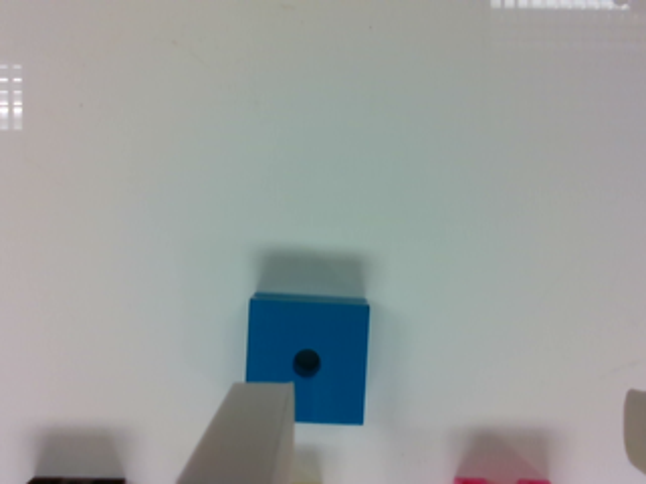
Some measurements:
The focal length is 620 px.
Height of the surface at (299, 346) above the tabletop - 2.8 cm.
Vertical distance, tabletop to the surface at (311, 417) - 2.8 cm.
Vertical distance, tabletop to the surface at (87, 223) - 0.0 cm.
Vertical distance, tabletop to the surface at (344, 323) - 2.7 cm.
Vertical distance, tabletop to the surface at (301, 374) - 2.5 cm.
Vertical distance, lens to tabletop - 37.8 cm.
